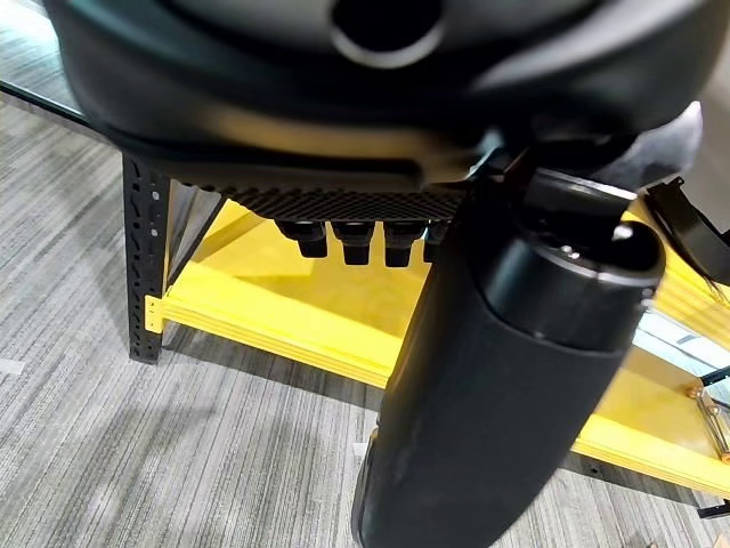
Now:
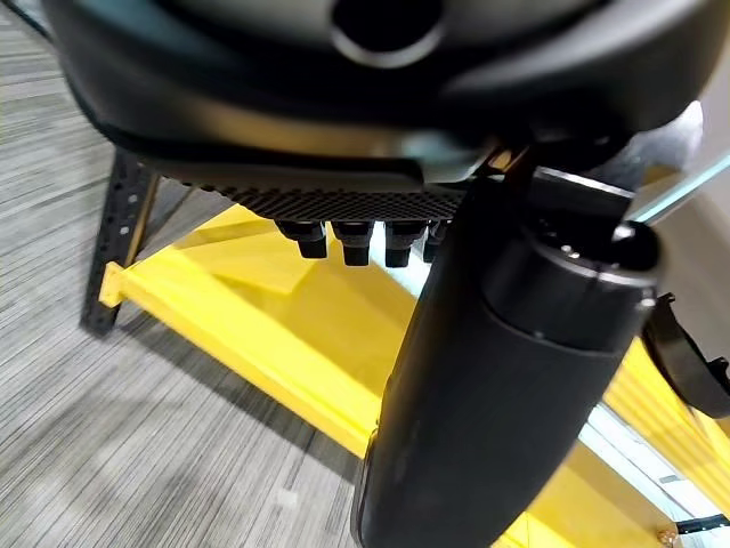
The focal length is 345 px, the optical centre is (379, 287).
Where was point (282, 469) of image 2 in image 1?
[349, 427]
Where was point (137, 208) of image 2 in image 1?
[160, 241]
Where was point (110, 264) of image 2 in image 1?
[147, 297]
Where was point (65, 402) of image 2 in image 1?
[149, 426]
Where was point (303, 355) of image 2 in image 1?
[343, 327]
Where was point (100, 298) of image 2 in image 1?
[147, 328]
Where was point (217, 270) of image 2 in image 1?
[238, 271]
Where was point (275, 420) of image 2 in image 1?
[329, 388]
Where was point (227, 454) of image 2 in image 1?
[301, 428]
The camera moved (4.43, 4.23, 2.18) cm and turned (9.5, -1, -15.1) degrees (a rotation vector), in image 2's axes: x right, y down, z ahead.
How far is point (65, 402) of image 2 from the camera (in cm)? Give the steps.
Same point in image 1: (149, 426)
Lens distortion: small
With the camera's turn undone = (149, 426) rotated by (-9.5, 1, 15.1) degrees = (105, 424)
Shift in x = 105 - 65 = 40 px
Pixels from centre = 105 - 379 = -274 px
Depth = (focal length · move right - pixels from centre · move ahead) / shift = (345 · 4.43 - (-274) · 2.18) / 40 = (1528.35 - (-597.32)) / 40 = 2125.67 / 40 = 53.1 cm
